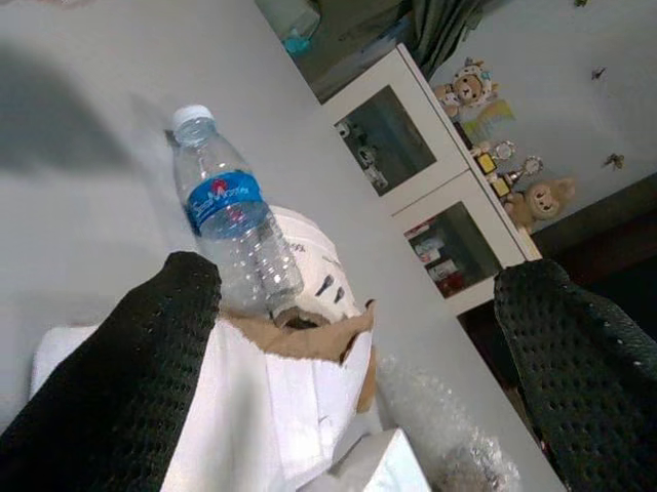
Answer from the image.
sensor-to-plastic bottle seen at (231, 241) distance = 0.267 m
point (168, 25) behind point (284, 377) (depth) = 0.158 m
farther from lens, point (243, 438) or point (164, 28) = point (164, 28)
